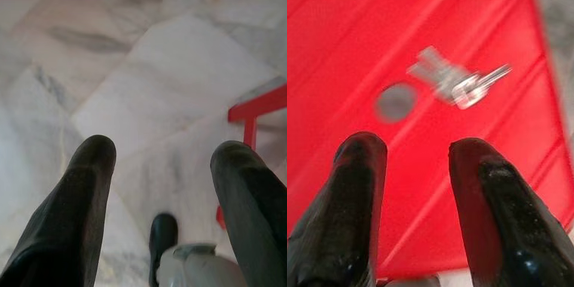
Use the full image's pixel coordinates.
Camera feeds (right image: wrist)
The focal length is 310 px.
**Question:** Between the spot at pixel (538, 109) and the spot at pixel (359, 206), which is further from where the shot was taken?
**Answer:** The spot at pixel (538, 109)

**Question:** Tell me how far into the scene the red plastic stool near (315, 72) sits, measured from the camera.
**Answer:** 25.3 cm

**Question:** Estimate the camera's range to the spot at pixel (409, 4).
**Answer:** 27.1 cm

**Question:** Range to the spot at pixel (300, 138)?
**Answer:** 24.5 cm

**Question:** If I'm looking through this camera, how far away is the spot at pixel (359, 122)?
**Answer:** 25.0 cm

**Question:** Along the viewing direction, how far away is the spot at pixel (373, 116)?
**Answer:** 25.2 cm

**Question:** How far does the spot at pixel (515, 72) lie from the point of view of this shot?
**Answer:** 27.2 cm

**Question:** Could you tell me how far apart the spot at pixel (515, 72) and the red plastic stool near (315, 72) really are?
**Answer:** 17.4 cm

